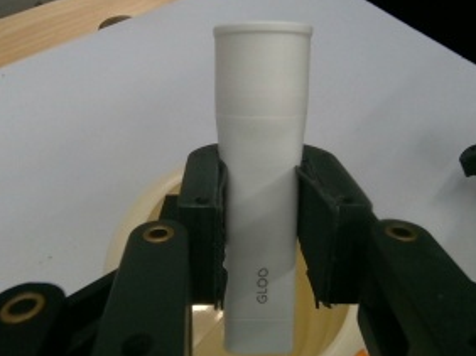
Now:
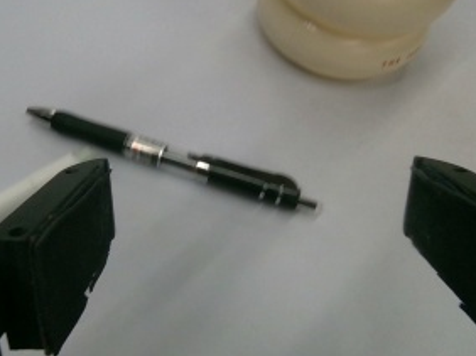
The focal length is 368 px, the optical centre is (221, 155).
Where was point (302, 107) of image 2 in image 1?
out of view
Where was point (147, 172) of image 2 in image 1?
out of view
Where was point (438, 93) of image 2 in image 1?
out of view
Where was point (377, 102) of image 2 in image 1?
out of view
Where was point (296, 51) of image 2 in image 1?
out of view
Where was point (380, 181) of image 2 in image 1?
out of view
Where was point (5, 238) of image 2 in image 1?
on the gripper
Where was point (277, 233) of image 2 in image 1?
out of view
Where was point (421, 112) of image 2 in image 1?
out of view
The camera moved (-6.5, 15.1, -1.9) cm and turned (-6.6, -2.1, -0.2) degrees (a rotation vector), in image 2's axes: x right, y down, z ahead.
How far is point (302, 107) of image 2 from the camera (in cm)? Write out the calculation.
Match in image 1: out of view, so can't triangulate
Depth by eye ≈ 20.6 cm
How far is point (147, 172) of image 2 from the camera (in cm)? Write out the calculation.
Match in image 1: out of view, so can't triangulate
Depth by eye ≈ 17.8 cm
